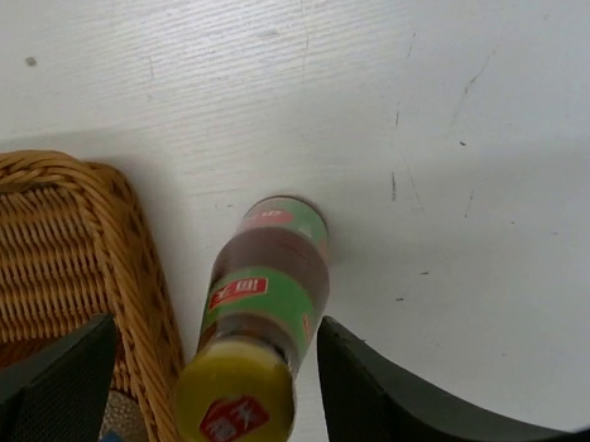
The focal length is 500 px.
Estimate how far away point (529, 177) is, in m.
0.272
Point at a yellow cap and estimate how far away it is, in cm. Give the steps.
Position in the image: (234, 402)
Opposite edges: (176, 400), (293, 400)
Size in pixels = 293 - 176 = 117 px
Real size ≈ 3.0 cm
Depth = focal length * real size / size in pixels = 500 * 3.0 / 117 = 12.8 cm
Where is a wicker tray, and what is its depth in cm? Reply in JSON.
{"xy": [4, 246], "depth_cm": 33.4}
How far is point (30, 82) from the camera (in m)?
0.302
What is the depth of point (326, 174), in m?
0.290
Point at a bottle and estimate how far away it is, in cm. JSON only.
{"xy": [268, 288], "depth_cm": 16.2}
